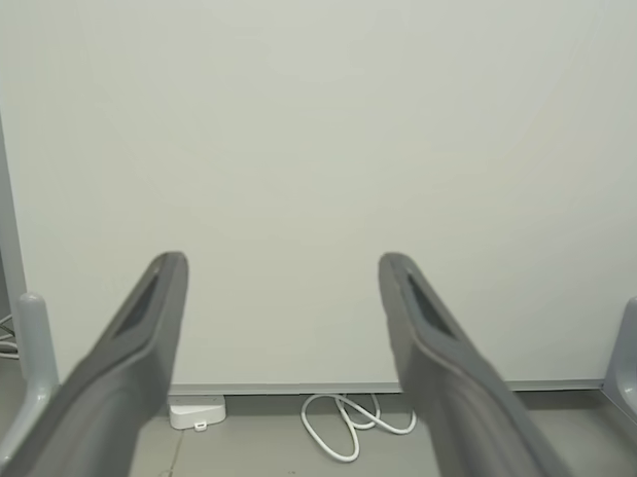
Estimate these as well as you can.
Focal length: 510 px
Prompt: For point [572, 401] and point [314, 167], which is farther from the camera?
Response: point [572, 401]

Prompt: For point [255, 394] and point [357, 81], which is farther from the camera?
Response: point [255, 394]

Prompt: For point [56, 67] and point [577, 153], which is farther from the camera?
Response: point [577, 153]

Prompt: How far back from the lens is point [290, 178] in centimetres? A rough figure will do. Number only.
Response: 70

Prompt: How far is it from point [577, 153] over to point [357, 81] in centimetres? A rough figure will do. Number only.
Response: 33

